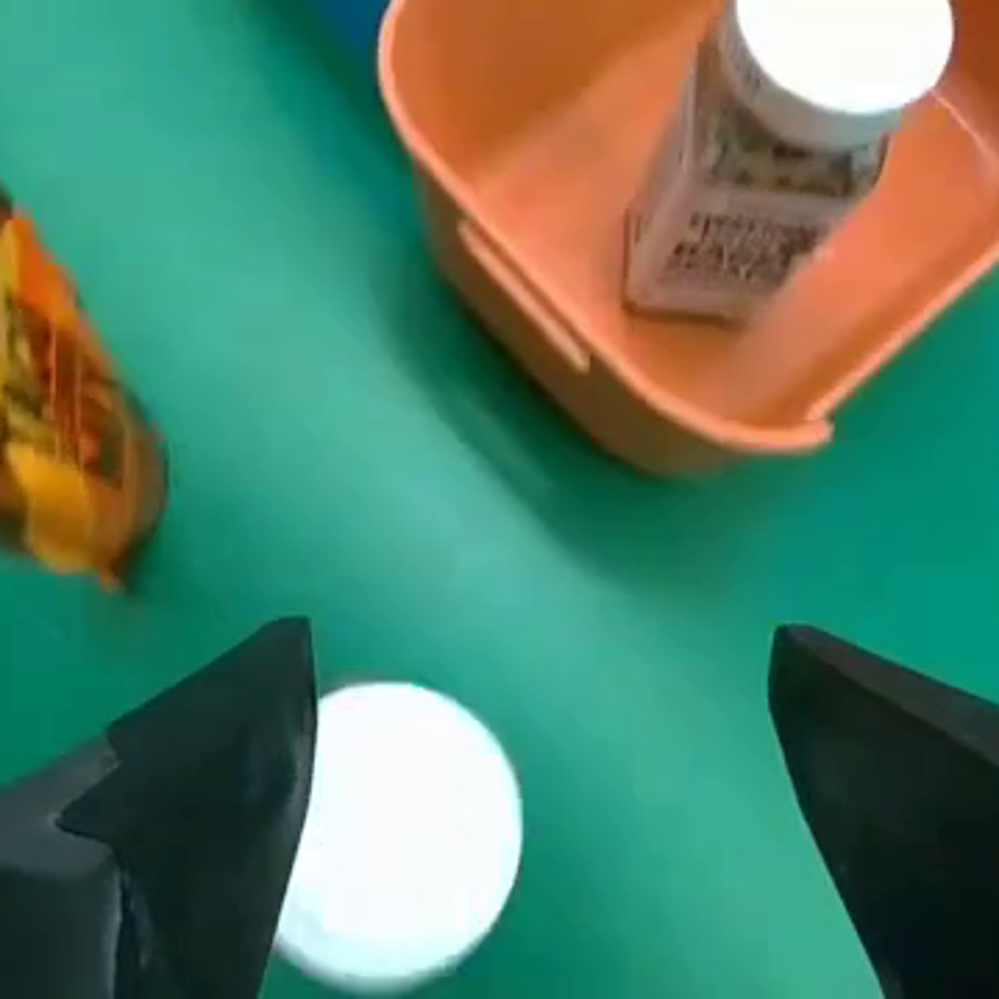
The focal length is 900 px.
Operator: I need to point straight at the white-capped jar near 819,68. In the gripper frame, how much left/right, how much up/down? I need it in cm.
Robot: 5.8 cm to the right, then 7.4 cm up
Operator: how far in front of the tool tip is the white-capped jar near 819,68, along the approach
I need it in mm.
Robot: 99 mm
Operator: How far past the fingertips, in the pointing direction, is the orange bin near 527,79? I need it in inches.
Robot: 7.9 in
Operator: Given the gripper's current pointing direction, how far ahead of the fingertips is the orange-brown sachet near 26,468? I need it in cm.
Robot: 7.6 cm
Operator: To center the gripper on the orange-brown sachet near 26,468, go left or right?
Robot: Left
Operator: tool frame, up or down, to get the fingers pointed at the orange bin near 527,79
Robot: Up
